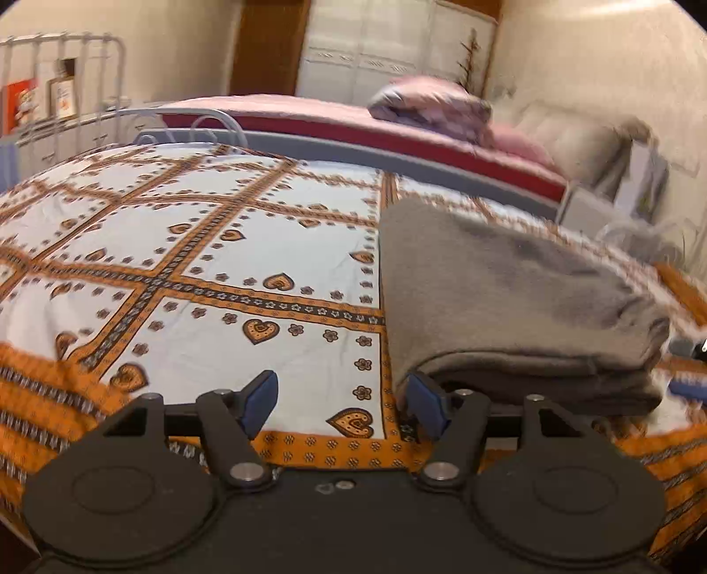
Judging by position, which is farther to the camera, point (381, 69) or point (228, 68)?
point (228, 68)

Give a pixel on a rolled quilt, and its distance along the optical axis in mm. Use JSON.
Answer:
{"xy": [428, 103], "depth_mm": 1191}

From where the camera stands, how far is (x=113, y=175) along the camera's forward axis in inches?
18.04

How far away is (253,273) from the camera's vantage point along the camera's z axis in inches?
10.99

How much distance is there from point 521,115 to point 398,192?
1920 millimetres

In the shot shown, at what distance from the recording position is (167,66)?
7.543 ft

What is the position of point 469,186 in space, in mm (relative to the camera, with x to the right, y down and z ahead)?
(481, -440, 1167)

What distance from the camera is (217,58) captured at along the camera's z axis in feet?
10.260

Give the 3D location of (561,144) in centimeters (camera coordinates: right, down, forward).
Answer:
(107.4, -77.4, 124.7)

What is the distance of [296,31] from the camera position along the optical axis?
297.3 centimetres

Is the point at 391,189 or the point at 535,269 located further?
the point at 391,189

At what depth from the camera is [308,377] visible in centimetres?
19.8

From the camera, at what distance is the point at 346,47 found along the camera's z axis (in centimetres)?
298.2

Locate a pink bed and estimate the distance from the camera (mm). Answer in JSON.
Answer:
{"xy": [309, 115], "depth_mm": 1128}

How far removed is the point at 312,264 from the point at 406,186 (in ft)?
1.335

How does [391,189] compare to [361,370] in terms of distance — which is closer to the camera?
[361,370]

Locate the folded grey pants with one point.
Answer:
(508, 300)

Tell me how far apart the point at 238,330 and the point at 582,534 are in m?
0.220

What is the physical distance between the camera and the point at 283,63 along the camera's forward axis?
10.769 ft

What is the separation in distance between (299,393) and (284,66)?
14.345 ft
